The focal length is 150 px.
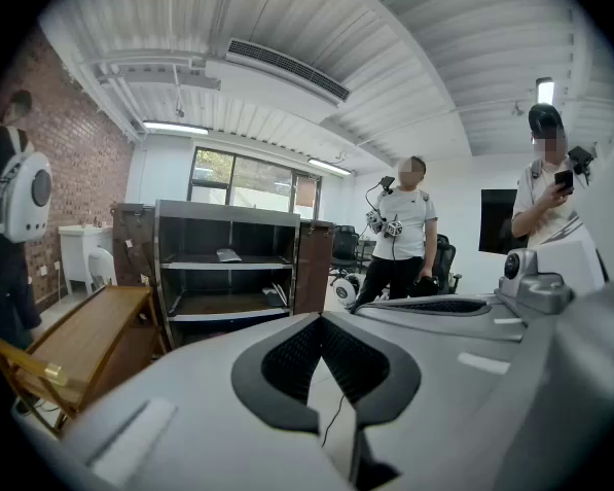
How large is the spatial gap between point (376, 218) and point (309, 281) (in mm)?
647

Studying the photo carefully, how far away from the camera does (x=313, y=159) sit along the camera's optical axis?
3091mm

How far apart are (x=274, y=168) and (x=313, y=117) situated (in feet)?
7.712

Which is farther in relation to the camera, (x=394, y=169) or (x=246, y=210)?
(x=394, y=169)

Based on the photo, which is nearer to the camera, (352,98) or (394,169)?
(352,98)

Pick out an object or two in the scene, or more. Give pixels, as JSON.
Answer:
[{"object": "phone", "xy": [565, 180]}]

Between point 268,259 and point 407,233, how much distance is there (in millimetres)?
999

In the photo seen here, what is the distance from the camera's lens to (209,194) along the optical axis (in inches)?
127.50

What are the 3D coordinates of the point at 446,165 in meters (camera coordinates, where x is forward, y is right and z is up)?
(2.415, 3.077, 1.761)

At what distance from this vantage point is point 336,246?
9.786 feet

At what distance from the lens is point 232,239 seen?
3.736ft

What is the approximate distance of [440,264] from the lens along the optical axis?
4.435 ft

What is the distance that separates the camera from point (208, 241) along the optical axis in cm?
106.2

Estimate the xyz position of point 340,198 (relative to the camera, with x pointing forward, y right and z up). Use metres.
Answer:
(4.781, 1.090, 1.532)

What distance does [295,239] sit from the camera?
35.68 inches

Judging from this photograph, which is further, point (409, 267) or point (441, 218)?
point (441, 218)

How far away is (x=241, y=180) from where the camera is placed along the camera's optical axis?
11.744ft

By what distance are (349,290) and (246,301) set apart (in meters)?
1.329
